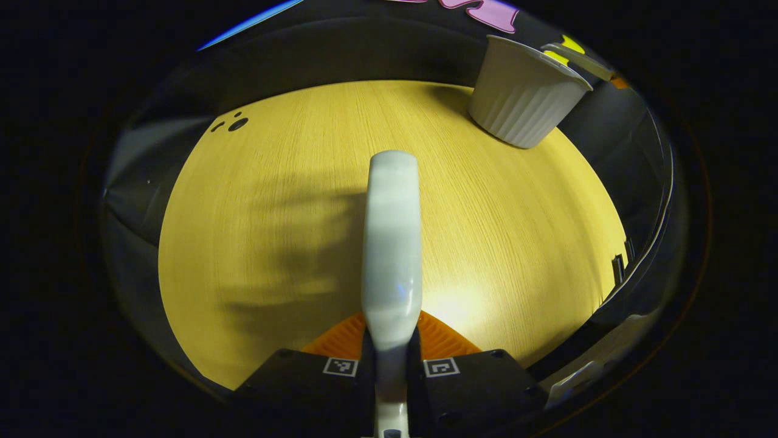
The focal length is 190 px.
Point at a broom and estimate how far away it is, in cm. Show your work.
Pixel: (392, 243)
Edge pixels: (361, 294), (422, 294)
Span in the image = 422 - 361 = 61 px
Actual span ≈ 3.3 cm
Distance from the camera = focal length · actual span / span in the image = 190 · 3.3 / 61 = 10.3 cm
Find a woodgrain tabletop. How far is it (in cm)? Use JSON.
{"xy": [498, 231], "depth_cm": 20.9}
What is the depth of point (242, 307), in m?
0.15
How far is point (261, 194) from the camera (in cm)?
20.5
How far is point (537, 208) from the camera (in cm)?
22.7
